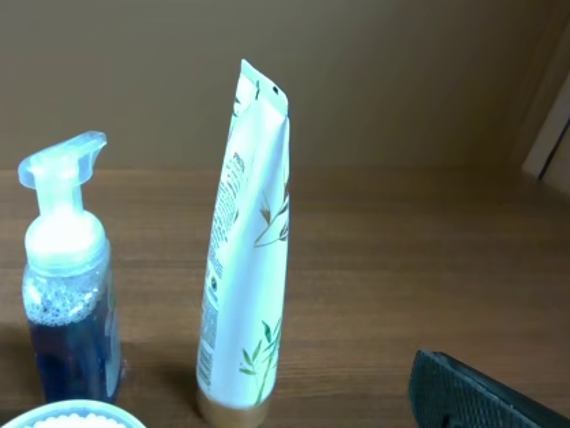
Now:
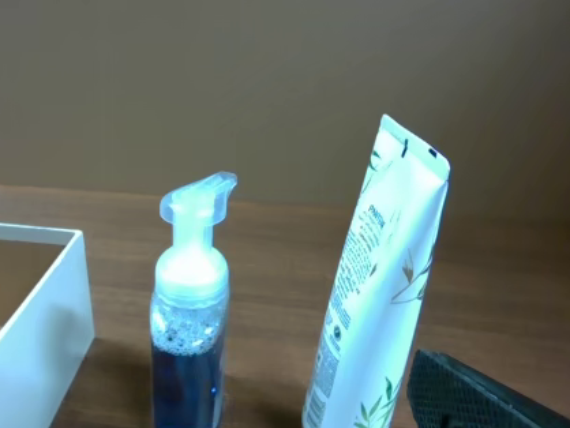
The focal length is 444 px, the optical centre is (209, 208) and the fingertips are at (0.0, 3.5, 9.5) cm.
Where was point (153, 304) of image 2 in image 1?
[26, 277]
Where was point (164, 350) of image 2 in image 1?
[39, 323]
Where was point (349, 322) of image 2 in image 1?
[222, 271]
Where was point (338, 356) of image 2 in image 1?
[217, 306]
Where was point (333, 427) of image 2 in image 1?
[221, 376]
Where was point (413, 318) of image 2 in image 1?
[281, 259]
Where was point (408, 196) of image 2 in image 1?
[260, 137]
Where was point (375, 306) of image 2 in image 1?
[241, 251]
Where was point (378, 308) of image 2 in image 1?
[244, 253]
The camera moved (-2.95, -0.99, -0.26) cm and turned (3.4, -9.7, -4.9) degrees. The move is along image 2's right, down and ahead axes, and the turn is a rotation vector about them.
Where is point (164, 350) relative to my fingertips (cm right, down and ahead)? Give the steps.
Same point in image 1: (39, 323)
Lens distortion: small
With the camera's turn undone = (39, 323) rotated by (-3.4, 9.7, 4.9) degrees = (109, 334)
Parallax in x = 109 - 164 = -55 px
Pixels from centre = 109 - 209 = -100 px
Depth = (focal length * move right - pixels from centre * move ahead) / parallax = (444 * (-2.95) - (-100) * (-0.26)) / (-55) = (-1309.8 - 26) / (-55) = -1335.8 / (-55) = 24.3 cm
Right of the camera = (x - centre x) * depth / focal length = (164 - 209) * 24.3 / 444 = -2.5 cm
Down from the camera = (y - centre y) * depth / focal length = (350 - 208) * 24.3 / 444 = 7.8 cm
Offset = (right, down, depth) - fingertips = (-2.5, 7.8, 24.3) - (0.0, 3.5, 9.5) = (-2.5, 4.3, 14.8) cm
Would closing now pinch that exact spot? no
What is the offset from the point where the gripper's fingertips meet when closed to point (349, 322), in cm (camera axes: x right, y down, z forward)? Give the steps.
Same point in image 1: (222, 271)
Lens distortion: small
With the camera's turn undone = (222, 271) rotated by (-3.4, 9.7, 4.9) degrees = (292, 304)
Parallax in x = 292 - 349 = -57 px
Pixels from centre = 292 - 209 = 83 px
Depth = (focal length * move right - pixels from centre * move ahead) / parallax = (444 * (-2.95) - 83 * (-0.26)) / (-57) = (-1309.8 - (-21.58)) / (-57) = -1288.22 / (-57) = 22.6 cm
Right of the camera = (x - centre x) * depth / focal length = (349 - 209) * 22.6 / 444 = 7.1 cm
Down from the camera = (y - centre y) * depth / focal length = (322 - 208) * 22.6 / 444 = 5.8 cm
Offset = (right, down, depth) - fingertips = (7.1, 5.8, 22.6) - (0.0, 3.5, 9.5) = (7.1, 2.3, 13.1) cm
Would closing now pinch that exact spot? no
